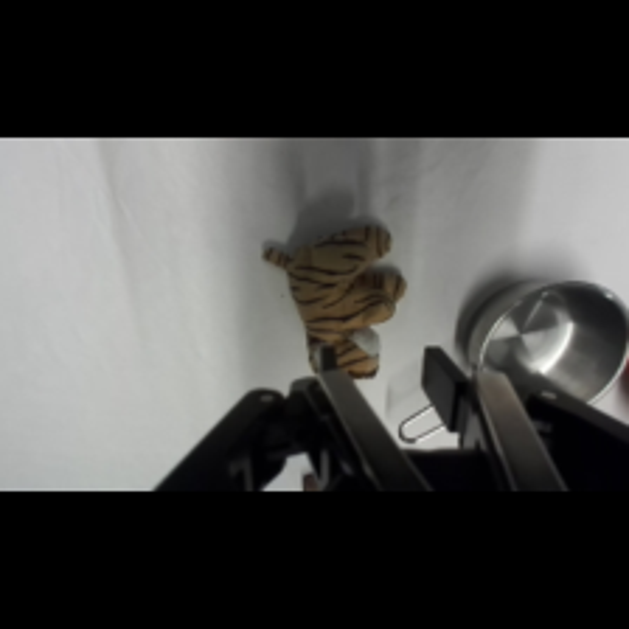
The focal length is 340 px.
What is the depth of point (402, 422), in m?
0.364
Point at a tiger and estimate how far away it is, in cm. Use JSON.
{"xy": [335, 290], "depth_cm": 25.9}
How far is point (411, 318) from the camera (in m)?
0.328
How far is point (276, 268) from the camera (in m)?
0.304
